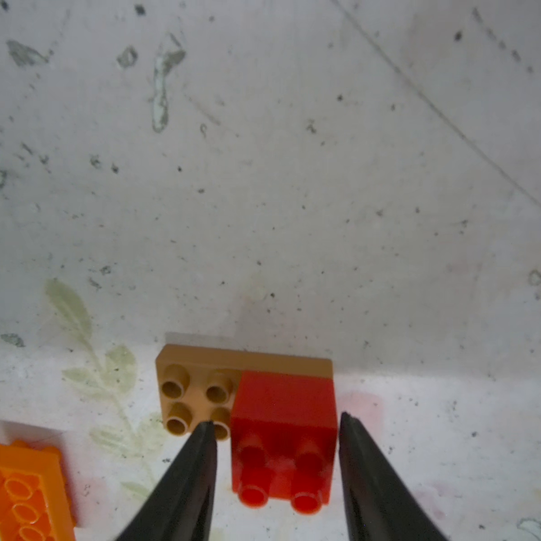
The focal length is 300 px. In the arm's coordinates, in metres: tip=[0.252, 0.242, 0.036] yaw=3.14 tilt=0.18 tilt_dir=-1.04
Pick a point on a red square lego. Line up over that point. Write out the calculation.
Red square lego: at (284, 421)
Going straight down, the gripper lands at: (276, 437)
Gap right in the image ≈ 0.002 m
Gap up in the image ≈ 0.009 m
Image right, in the arm's axes = (cos(yaw), sin(yaw)) = (cos(3.14), sin(3.14)) = (-1.000, 0.002)
Image up, in the arm's axes = (-sin(yaw), cos(yaw)) = (-0.002, -1.000)
Move = gap right * image right + gap up * image up = 0.002 * (-1.000, 0.002) + 0.009 * (-0.002, -1.000) = (-0.002, -0.009) m
Target = tip + move = (0.252, 0.242) + (-0.002, -0.009) = (0.250, 0.233) m
Distance to move = sqrt((-0.002)^2 + (-0.009)^2) = 0.009 m
Lined up to begin with (within 0.02 m)? 0.009 < 0.02, so yes
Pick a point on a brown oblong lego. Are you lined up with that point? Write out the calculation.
Brown oblong lego: at (202, 388)
Going straight down, the gripper lands at: (276, 437)
Gap right in the image ≈ -0.028 m
Gap up in the image ≈ 0.004 m
Image right, in the arm's axes = (cos(yaw), sin(yaw)) = (cos(3.14), sin(3.14)) = (-1.000, 0.002)
Image up, in the arm's axes = (-sin(yaw), cos(yaw)) = (-0.002, -1.000)
Move = gap right * image right + gap up * image up = -0.028 * (-1.000, 0.002) + 0.004 * (-0.002, -1.000) = (0.028, -0.004) m
Target = tip + move = (0.252, 0.242) + (0.028, -0.004) = (0.280, 0.238) m
Distance to move = sqrt(0.028^2 + (-0.004)^2) = 0.028 m
Lined up (within 0.02 m)? 0.028 >= 0.02, so no
